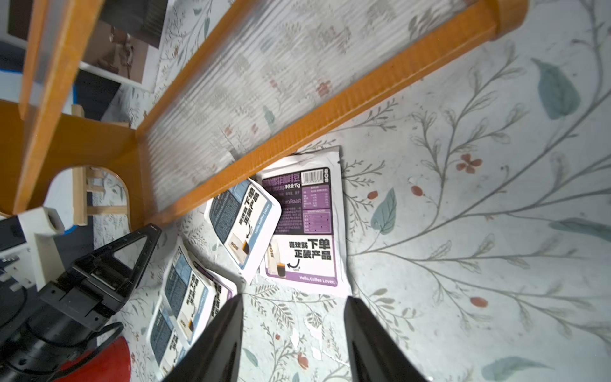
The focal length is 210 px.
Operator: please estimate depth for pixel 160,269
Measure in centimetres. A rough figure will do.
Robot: I'd say 37 centimetres.
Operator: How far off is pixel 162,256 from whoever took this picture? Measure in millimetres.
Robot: Around 367 millimetres.
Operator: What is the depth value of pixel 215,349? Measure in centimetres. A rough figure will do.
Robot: I'd say 6 centimetres.
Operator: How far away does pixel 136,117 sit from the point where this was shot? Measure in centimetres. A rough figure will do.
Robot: Looks like 46 centimetres.
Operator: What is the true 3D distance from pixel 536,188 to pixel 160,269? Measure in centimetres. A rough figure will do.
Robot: The distance is about 46 centimetres.
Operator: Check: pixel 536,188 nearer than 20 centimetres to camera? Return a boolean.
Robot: true
